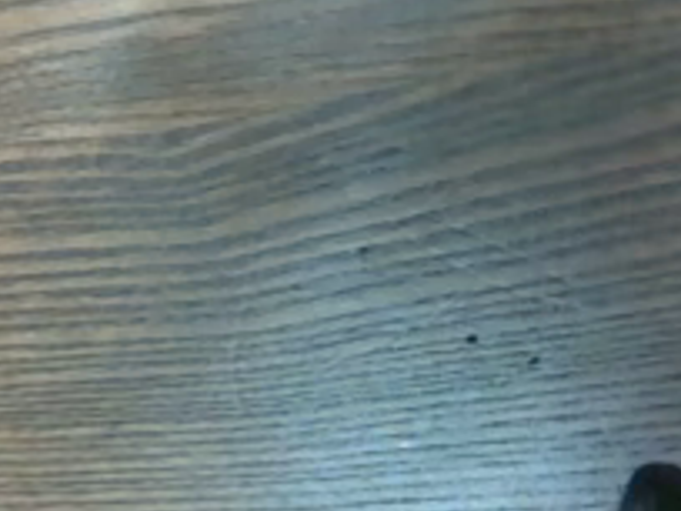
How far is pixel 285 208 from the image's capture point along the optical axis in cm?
20.7

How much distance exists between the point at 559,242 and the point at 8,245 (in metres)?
0.106

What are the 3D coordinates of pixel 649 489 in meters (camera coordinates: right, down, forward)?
(0.025, 0.019, 0.101)

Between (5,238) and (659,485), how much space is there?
0.151m

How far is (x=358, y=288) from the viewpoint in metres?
0.211

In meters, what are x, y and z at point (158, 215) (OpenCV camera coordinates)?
(-0.035, -0.008, 0.211)

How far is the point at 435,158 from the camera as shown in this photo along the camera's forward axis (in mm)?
200

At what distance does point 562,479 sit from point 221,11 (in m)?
0.107

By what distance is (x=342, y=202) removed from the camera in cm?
20.5

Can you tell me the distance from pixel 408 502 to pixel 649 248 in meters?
0.068

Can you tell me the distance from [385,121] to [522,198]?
0.027 meters

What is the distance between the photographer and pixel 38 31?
200 millimetres

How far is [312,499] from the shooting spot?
0.229 metres

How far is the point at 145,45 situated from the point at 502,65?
6.3 centimetres

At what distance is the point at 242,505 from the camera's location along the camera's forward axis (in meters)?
0.232

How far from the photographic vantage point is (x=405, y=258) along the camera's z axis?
208 mm

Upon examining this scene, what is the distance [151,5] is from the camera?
19.5cm

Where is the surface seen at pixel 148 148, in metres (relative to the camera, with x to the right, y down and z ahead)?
(-0.037, -0.020, 0.206)
